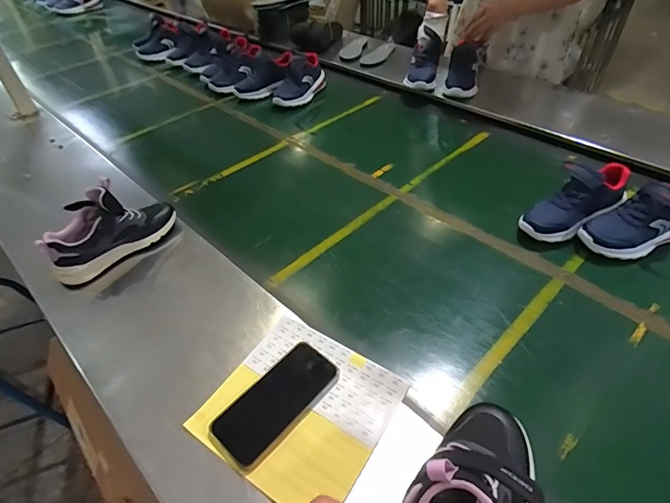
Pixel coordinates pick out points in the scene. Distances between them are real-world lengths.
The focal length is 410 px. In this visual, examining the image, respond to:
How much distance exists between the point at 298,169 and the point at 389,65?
0.60 metres

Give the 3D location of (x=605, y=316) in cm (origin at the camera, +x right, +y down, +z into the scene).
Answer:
(40.9, 9.9, 62.2)

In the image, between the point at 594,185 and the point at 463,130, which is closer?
the point at 594,185

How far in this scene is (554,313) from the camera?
2.056 ft

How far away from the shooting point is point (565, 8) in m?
1.07

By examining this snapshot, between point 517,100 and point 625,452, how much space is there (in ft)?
3.49

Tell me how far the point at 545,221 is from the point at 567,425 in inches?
13.47

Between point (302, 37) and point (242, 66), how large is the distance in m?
0.29

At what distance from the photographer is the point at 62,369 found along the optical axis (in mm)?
723

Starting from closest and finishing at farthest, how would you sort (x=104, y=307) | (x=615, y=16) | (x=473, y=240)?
(x=104, y=307), (x=473, y=240), (x=615, y=16)

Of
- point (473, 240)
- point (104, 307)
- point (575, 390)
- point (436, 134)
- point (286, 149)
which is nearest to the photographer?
point (575, 390)

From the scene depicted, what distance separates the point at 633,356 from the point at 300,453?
0.47 metres

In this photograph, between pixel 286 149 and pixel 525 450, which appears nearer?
pixel 525 450

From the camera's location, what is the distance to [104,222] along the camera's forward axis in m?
0.67

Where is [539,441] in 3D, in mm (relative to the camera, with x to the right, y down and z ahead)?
(248, 231, 500)

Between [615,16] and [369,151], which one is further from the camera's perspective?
[615,16]

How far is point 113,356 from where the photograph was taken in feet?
2.01

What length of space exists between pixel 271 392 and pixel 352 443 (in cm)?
11.8

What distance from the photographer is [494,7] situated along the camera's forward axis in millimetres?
1015

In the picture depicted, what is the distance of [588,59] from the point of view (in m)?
1.99

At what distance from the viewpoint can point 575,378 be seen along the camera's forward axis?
55.6 centimetres

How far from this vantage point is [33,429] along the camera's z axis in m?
1.22

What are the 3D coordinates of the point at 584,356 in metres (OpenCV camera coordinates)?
(0.351, 0.147, 0.578)
